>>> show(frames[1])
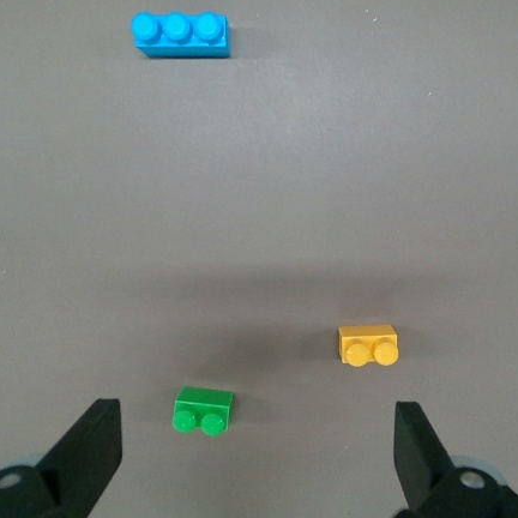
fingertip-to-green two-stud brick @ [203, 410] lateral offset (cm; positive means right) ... -8.8
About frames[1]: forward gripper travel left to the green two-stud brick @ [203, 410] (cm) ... 34.9
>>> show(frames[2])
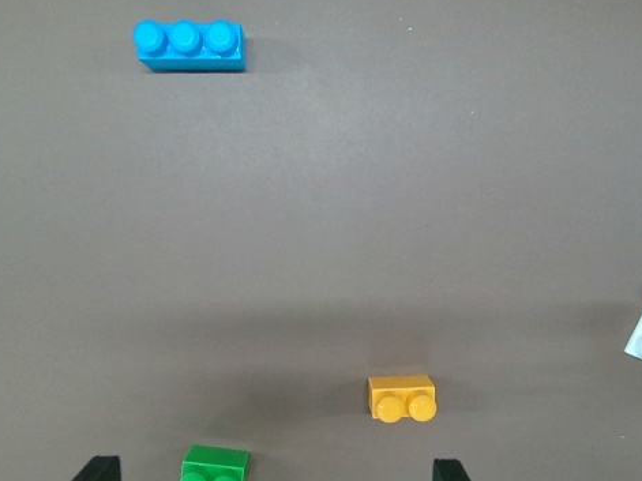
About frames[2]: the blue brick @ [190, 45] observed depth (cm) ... 46.8
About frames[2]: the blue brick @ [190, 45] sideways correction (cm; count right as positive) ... -9.9
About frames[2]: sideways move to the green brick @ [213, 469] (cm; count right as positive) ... -9.0
